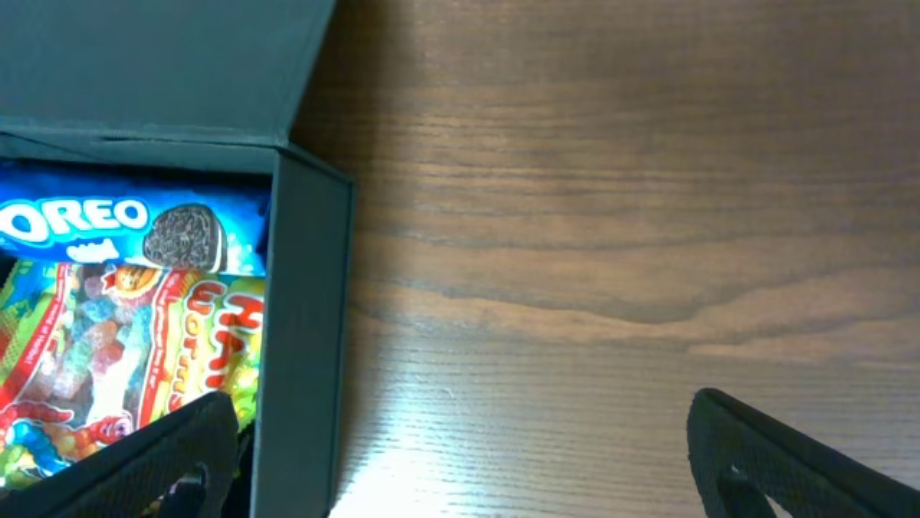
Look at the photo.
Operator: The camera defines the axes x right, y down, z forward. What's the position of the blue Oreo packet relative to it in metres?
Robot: -0.174, -0.019, 0.217
